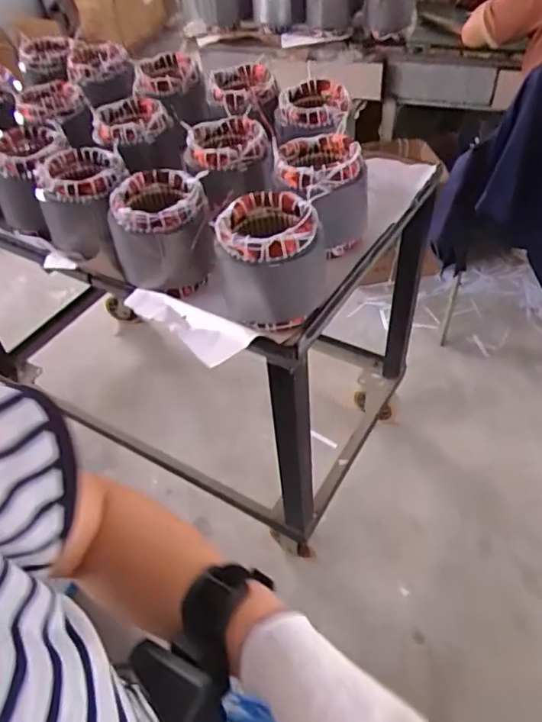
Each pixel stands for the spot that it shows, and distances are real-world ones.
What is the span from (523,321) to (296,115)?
1398 millimetres

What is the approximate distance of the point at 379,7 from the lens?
5.909 feet

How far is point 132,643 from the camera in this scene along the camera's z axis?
1.148 feet

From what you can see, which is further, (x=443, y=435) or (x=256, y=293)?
(x=443, y=435)

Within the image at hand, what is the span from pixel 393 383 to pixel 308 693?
1.381 meters

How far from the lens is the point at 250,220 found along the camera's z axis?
838mm

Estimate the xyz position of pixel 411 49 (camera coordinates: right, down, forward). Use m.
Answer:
(0.484, -1.068, 1.894)

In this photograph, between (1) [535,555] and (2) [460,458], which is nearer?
(1) [535,555]

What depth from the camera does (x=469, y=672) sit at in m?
1.266

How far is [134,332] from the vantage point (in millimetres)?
2084

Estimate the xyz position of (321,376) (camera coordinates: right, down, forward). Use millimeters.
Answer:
(158, 49, 1738)

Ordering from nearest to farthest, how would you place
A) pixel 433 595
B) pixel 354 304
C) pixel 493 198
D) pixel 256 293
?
pixel 256 293 < pixel 433 595 < pixel 493 198 < pixel 354 304

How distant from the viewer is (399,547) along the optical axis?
1.456 metres

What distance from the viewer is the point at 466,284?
2.230 meters

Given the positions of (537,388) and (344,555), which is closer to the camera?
(344,555)

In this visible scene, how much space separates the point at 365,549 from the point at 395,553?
0.261 feet

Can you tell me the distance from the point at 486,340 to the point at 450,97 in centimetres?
92.8

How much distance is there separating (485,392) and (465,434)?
0.242 meters

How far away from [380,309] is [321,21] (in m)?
1.034

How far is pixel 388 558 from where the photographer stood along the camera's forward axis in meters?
1.447

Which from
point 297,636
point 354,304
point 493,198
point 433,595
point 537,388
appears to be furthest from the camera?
point 354,304

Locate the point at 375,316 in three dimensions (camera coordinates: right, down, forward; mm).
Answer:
(402, -171, 2114)

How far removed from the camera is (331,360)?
1691mm
